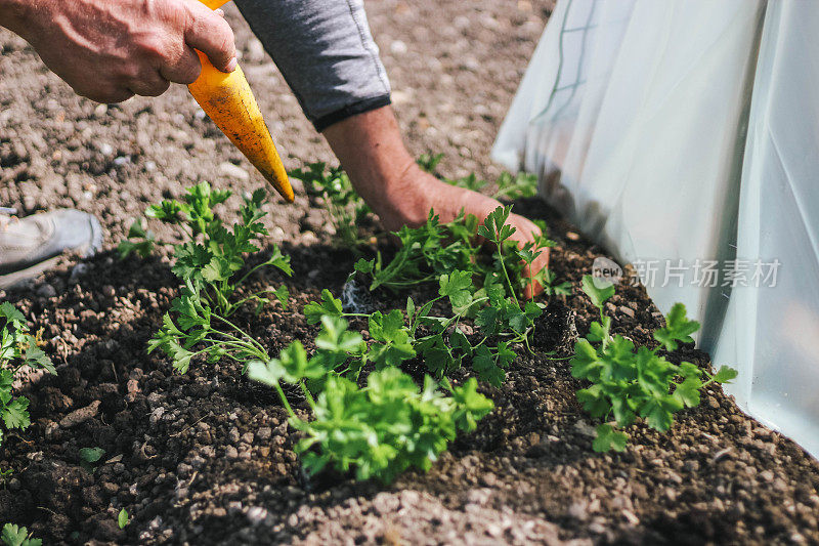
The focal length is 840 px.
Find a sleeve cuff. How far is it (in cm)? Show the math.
Position in the image: (351, 111)
Edge pixels: (313, 125), (389, 96)
Size in the image = √((389 - 313)² + (125 - 96)²) = 81 px
True size ≈ 9.0 cm
Distance = focal length × true size / size in the image = 840 × 9.0 / 81 = 93.3 cm
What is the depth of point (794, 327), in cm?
77.6
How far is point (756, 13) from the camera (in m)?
0.76
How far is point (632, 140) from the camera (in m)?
0.94
